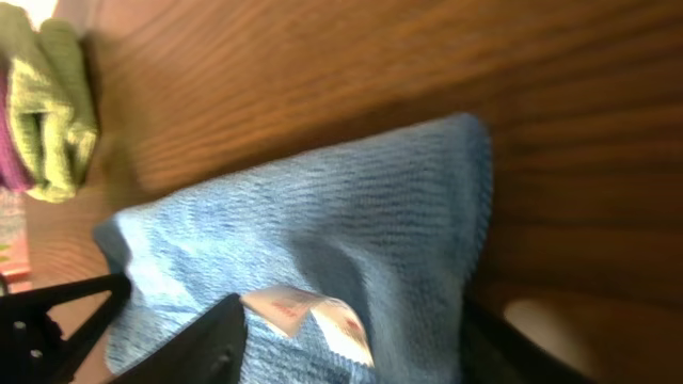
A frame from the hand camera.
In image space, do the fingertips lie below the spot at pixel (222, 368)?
Nope
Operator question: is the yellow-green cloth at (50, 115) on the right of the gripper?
Nope
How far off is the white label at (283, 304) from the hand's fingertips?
21 mm
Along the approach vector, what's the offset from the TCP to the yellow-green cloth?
219 mm
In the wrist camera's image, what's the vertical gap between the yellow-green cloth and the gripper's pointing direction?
Up by 8 mm
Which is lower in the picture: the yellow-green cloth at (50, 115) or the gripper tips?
The gripper tips
